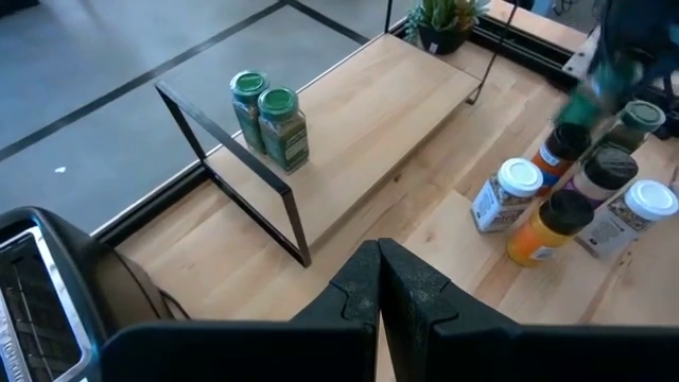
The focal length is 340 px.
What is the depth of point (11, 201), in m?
1.384
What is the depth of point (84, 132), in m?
1.578
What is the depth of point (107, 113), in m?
1.645
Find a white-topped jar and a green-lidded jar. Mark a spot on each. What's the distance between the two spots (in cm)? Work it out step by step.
White-topped jar: at (512, 185), depth ≈ 37.1 cm
Green-lidded jar: at (281, 117), depth ≈ 36.9 cm
Difference across the image ≈ 26.1 cm
Depth difference = 37.1 − 36.9 = 0.2 cm
Straight-line distance = √(difference across the image² + depth difference²) = √(26.1² + 0.2²) = 26.1 cm
